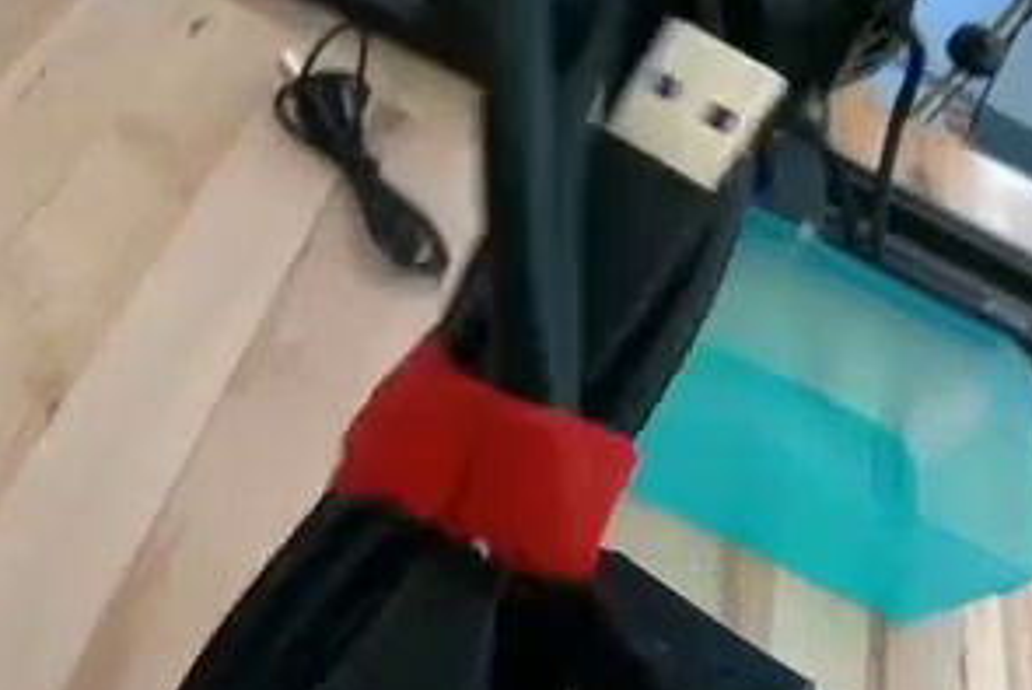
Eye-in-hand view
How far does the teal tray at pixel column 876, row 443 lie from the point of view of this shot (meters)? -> approximately 0.530 m
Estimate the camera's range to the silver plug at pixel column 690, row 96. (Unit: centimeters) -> approximately 10.3 cm
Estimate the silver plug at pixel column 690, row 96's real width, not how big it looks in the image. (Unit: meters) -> approximately 0.012 m
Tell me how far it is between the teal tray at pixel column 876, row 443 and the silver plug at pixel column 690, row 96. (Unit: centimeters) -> approximately 46.8 cm
